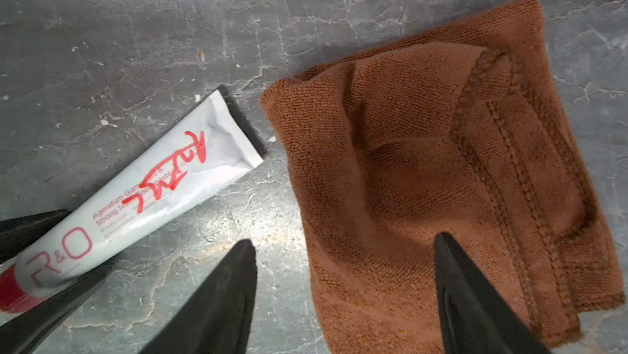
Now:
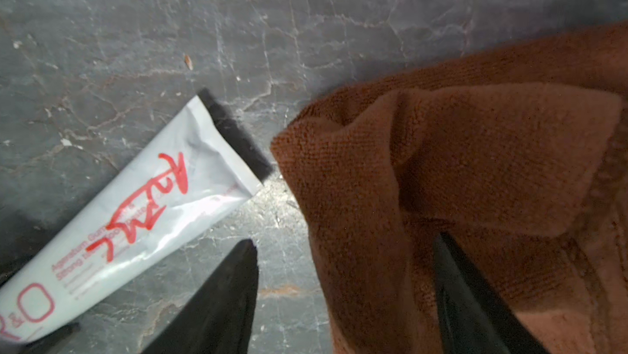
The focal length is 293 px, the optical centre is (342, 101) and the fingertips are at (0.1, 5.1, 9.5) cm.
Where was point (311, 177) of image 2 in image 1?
[286, 110]
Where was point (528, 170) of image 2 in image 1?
[425, 92]
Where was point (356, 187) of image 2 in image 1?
[316, 116]
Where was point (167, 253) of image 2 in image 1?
[183, 211]
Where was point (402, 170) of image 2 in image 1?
[353, 115]
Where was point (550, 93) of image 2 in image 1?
[438, 46]
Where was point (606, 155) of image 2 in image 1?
[470, 77]
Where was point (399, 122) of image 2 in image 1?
[350, 81]
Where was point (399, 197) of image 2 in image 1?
[351, 133]
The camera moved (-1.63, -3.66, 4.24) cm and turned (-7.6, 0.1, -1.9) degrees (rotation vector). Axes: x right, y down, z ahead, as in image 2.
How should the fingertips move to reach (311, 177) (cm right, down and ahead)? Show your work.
Same point in image 1: (286, 110)
Lens distortion: small
Without the rotation = (286, 110) rotated by (7.6, -0.1, 1.9) degrees = (286, 69)
Disparity in y = 69 - 177 = -108 px
Pixels from centre = 69 - 101 = -32 px
Depth = (focal length * move down - pixels from centre * move ahead) / disparity = (293 * (-3.66) - (-32) * 4.24) / (-108) = (-1072.38 - (-135.68)) / (-108) = -936.7 / (-108) = 8.7 cm
Right of the camera = (x - centre x) * depth / focal length = (311 - 342) * 8.7 / 293 = -0.9 cm
Down from the camera = (y - centre y) * depth / focal length = (177 - 101) * 8.7 / 293 = 2.3 cm
From the fingertips = (right, down, depth) - fingertips = (-0.9, 2.3, 8.7) - (0.1, 5.1, 9.5) = (-1.0, -2.8, -0.8) cm
Between the fingers? no
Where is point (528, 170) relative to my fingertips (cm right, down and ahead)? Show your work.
Same point in image 1: (425, 92)
Lens distortion: small
Without the rotation = (425, 92) rotated by (7.6, -0.1, 1.9) degrees = (426, 56)
Disparity in y = 56 - 170 = -114 px
Pixels from centre = 56 - 101 = -45 px
Depth = (focal length * move down - pixels from centre * move ahead) / disparity = (293 * (-3.66) - (-45) * 4.24) / (-114) = (-1072.38 - (-190.8)) / (-114) = -881.58 / (-114) = 7.7 cm
Right of the camera = (x - centre x) * depth / focal length = (528 - 342) * 7.7 / 293 = 4.9 cm
Down from the camera = (y - centre y) * depth / focal length = (170 - 101) * 7.7 / 293 = 1.8 cm
From the fingertips = (right, down, depth) - fingertips = (4.9, 1.8, 7.7) - (0.1, 5.1, 9.5) = (4.8, -3.3, -1.8) cm
Between the fingers? no
